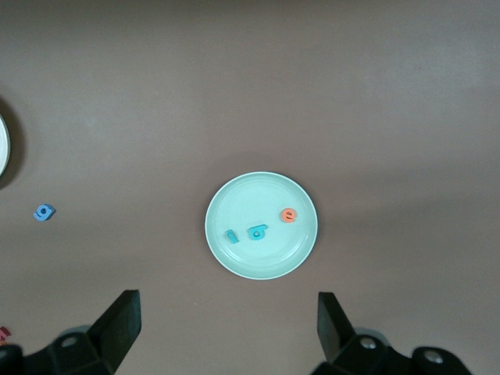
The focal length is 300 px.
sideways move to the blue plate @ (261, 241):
3.2 cm right
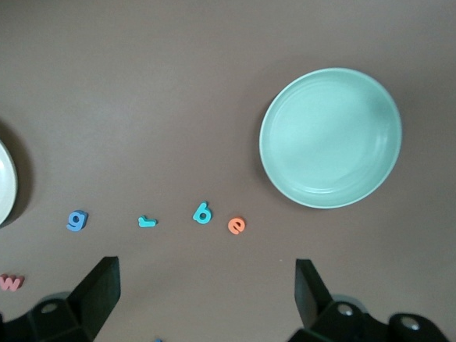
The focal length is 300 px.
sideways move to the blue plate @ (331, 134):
16.1 cm right
